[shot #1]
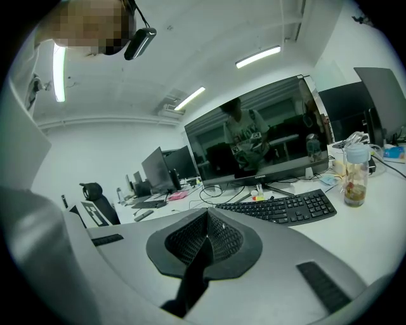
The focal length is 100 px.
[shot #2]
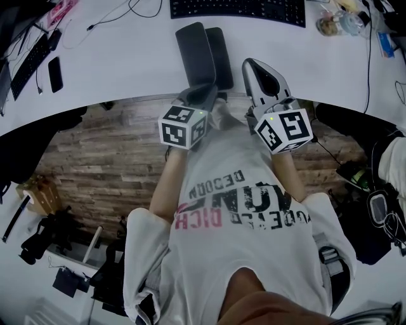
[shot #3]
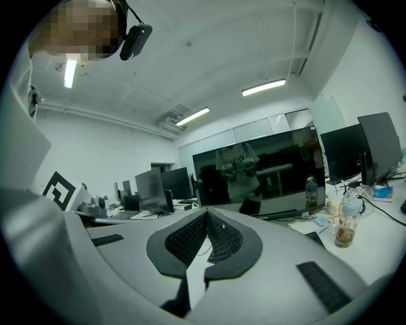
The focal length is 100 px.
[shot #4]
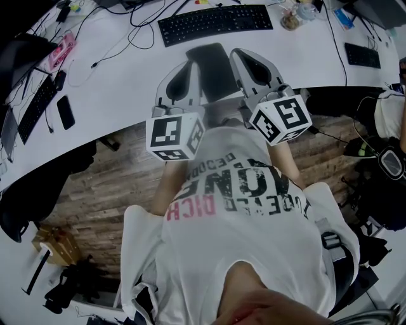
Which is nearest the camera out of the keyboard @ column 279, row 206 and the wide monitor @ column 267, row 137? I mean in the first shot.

keyboard

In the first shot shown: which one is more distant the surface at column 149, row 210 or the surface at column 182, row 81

surface at column 182, row 81

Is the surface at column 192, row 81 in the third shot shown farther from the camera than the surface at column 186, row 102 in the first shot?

no

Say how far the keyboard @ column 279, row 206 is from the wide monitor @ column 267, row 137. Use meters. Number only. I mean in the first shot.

0.25

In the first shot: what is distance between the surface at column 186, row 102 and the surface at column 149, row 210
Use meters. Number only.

2.90

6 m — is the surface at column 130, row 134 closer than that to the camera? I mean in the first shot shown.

yes

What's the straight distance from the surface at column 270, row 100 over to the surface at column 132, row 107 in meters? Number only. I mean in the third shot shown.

4.31

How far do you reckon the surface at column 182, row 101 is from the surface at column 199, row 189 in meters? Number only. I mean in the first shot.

2.71

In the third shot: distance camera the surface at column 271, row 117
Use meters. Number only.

2.37

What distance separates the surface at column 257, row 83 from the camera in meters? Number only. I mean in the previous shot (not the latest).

2.32

